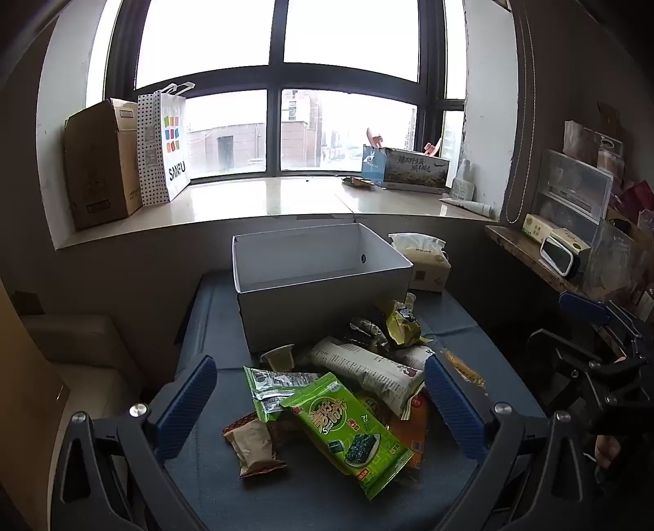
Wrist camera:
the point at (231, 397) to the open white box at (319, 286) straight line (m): 0.206
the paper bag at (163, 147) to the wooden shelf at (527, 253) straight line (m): 1.163
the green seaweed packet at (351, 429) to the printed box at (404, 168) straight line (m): 0.899
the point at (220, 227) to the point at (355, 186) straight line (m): 0.539
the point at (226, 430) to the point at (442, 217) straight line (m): 0.720
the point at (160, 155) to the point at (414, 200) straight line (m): 0.862
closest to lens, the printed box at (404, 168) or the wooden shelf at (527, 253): wooden shelf
